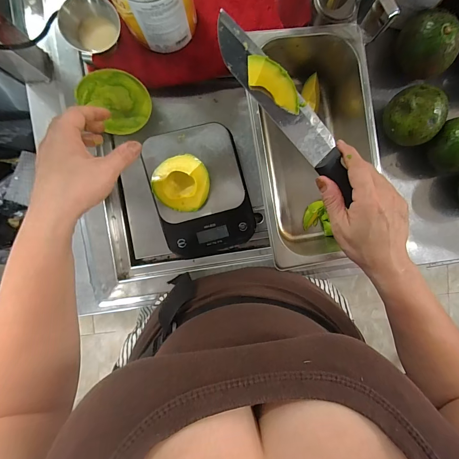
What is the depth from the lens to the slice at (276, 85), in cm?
26.7
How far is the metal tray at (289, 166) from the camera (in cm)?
45.0
